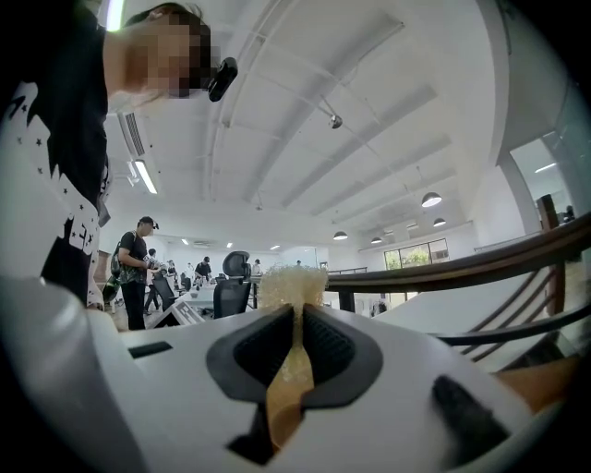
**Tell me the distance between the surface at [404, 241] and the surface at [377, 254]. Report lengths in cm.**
157.2cm

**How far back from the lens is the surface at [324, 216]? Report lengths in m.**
6.021m

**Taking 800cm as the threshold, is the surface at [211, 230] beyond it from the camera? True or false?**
False

